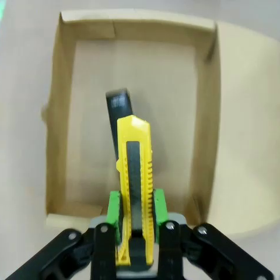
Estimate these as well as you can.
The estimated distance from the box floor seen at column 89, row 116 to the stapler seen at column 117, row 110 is 57 mm.
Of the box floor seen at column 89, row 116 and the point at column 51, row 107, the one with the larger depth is the box floor seen at column 89, row 116.
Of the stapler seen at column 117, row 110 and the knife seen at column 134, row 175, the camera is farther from the stapler.
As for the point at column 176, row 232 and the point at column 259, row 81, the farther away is the point at column 259, row 81.
